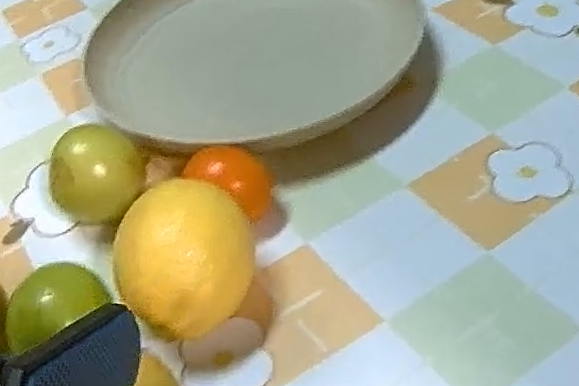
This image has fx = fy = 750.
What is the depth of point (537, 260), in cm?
31.3
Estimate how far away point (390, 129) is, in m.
0.382
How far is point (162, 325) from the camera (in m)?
0.268
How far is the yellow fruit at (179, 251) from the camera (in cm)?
29.3
